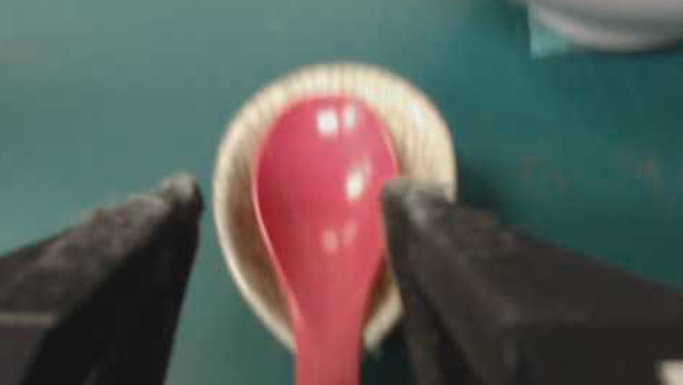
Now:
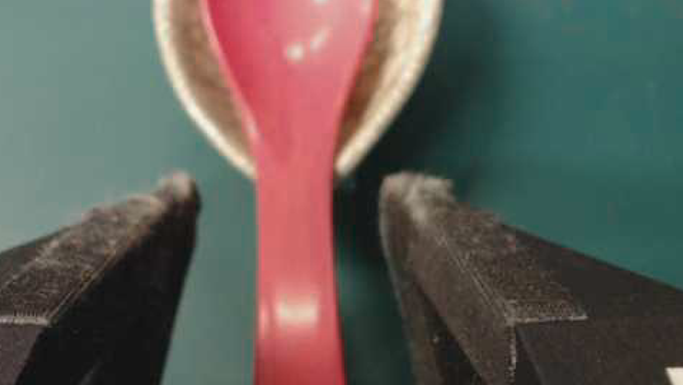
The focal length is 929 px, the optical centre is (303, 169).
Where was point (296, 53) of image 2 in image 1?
[331, 239]
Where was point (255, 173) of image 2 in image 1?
[295, 344]
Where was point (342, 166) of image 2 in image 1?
[369, 338]
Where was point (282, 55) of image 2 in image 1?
[319, 241]
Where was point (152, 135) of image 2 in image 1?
[208, 305]
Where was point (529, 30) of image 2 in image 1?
[533, 217]
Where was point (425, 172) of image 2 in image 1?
hidden
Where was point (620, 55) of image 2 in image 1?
[613, 239]
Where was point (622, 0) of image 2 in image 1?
[614, 192]
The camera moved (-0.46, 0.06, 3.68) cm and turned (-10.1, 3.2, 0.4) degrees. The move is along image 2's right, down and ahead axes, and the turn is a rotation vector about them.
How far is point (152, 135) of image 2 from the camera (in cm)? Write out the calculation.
In image 1: (208, 305)
Lens distortion: small
With the camera's turn undone = (208, 305) rotated by (10.1, -3.2, -0.4) degrees = (157, 141)
Shift in y = 141 - 135 = 6 px, too small to triangulate
Depth ~ 21.2 cm
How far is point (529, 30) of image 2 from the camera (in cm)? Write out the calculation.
In image 1: (533, 217)
Lens distortion: small
With the camera's turn undone = (533, 217) rotated by (10.1, -3.2, -0.4) degrees = (480, 52)
Shift in x = 480 - 529 = -49 px
Pixels from centre = 480 - 303 = 177 px
Depth = (focal length * move right - pixels from centre * move ahead) / shift = (929 * (-0.46) - 177 * 3.68) / (-49) = (-427.34 - 651.36) / (-49) = -1078.7 / (-49) = 22.0 cm
